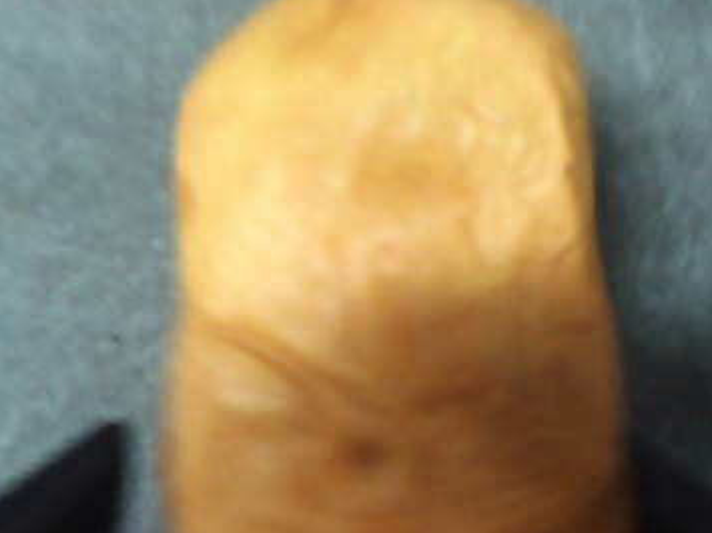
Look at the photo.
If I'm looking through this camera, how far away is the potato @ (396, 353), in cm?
I'd say 8.8 centimeters.

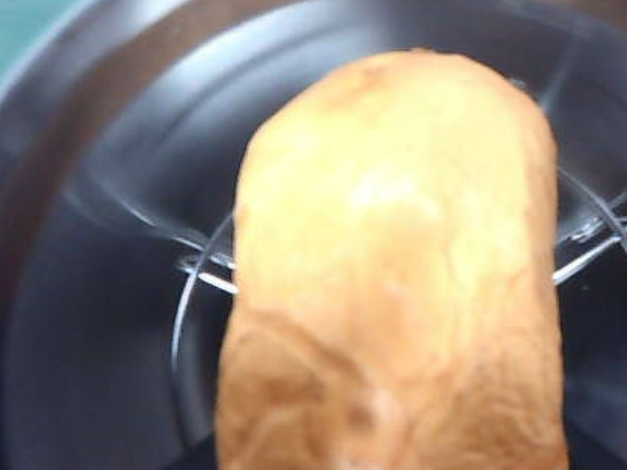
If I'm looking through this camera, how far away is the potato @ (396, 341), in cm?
I'd say 7.8 centimeters.

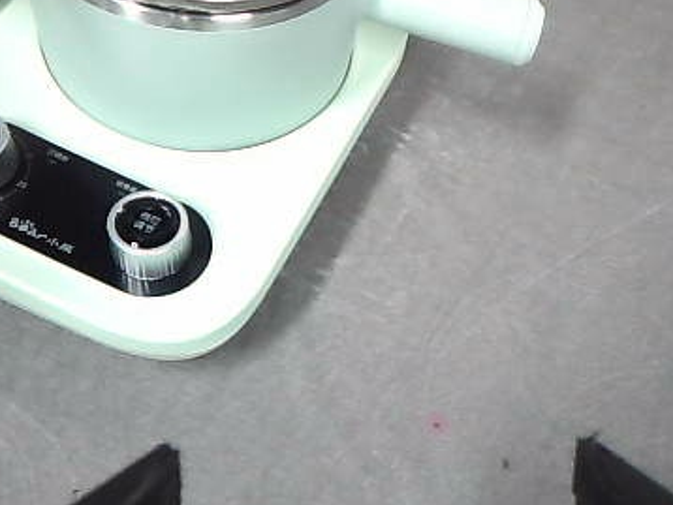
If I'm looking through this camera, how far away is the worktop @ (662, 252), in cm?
I'd say 47.2 centimeters.

